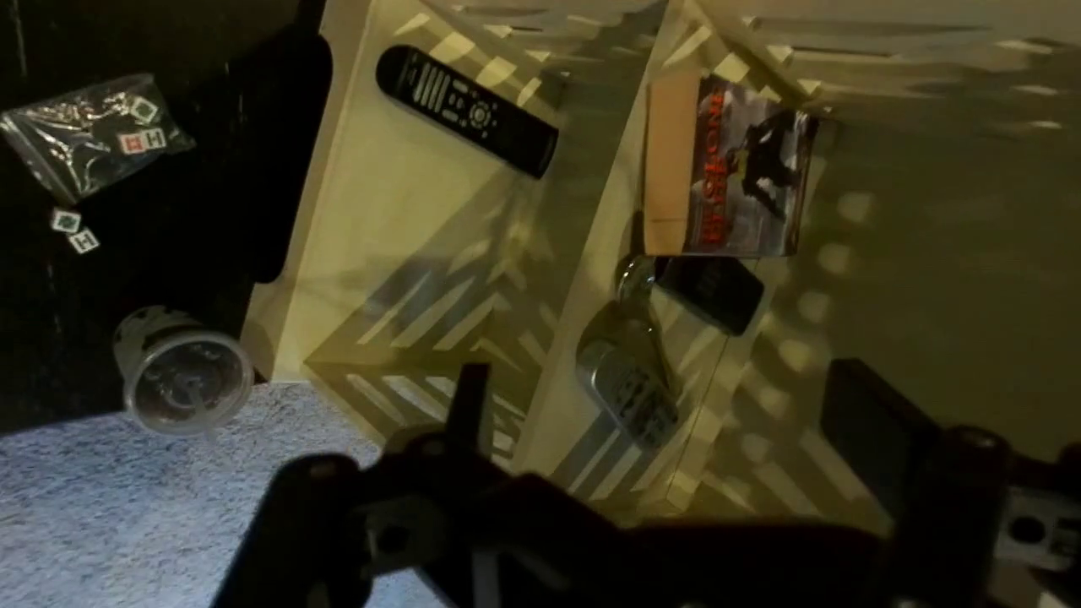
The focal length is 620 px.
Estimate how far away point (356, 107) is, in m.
0.576
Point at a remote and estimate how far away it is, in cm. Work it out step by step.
Pixel: (464, 111)
Opposite edges: (453, 131), (479, 85)
Apparent size = sqrt((479 - 453)**2 + (131 - 85)**2) = 53 px
Actual size ~ 5.3 cm
Distance from the camera = focal length * actual size / apparent size = 620 * 5.3 / 53 = 62.0 cm
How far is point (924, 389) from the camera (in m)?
0.454
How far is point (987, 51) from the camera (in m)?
0.308
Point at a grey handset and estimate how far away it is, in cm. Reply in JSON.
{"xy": [628, 392], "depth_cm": 43.7}
